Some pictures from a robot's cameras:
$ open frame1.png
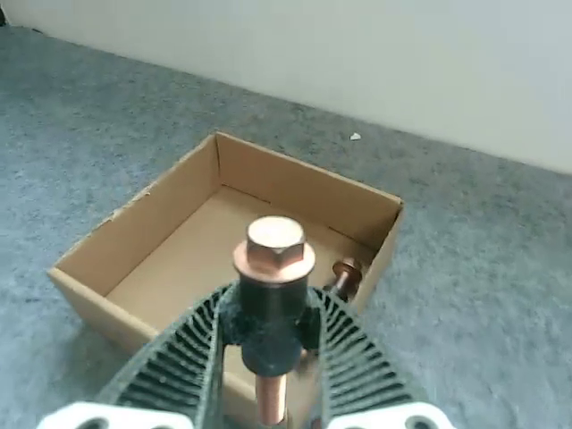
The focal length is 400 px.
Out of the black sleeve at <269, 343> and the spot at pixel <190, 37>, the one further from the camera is the spot at pixel <190, 37>.
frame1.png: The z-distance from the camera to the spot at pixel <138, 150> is 379 mm.
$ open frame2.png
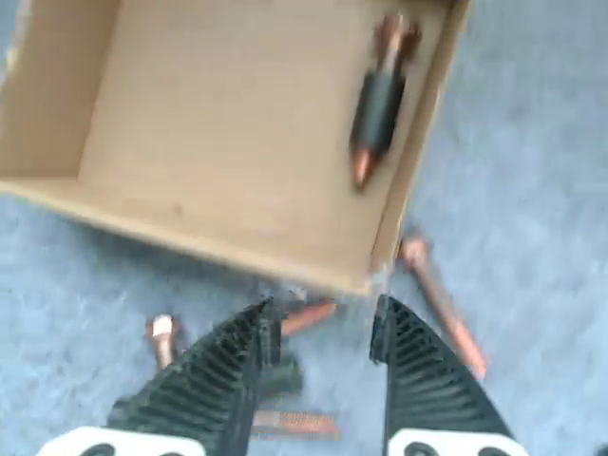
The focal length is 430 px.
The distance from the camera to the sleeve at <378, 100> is 177 mm.
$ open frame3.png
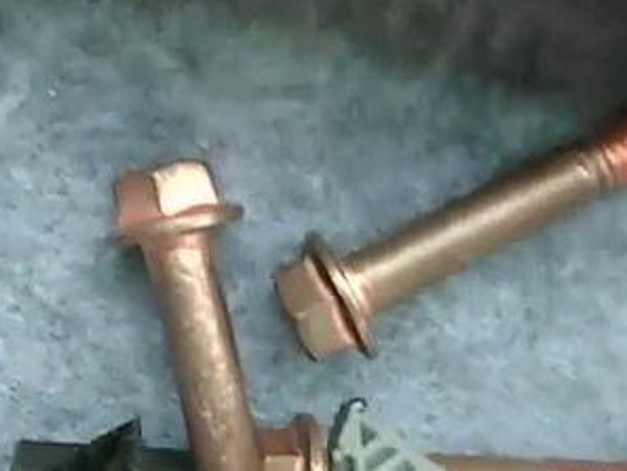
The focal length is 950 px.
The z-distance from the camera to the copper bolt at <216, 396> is 132 mm.
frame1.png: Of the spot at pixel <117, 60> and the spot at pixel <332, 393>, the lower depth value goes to the spot at pixel <332, 393>.
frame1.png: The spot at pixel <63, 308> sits 261 mm from the camera.
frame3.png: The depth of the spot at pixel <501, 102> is 145 mm.
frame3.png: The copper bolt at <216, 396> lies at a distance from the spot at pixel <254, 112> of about 41 mm.
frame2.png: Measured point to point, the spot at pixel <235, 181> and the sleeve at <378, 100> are 75 mm apart.
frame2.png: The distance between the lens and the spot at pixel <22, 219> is 216 mm.
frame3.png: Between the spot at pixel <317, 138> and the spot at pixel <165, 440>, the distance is 54 mm.
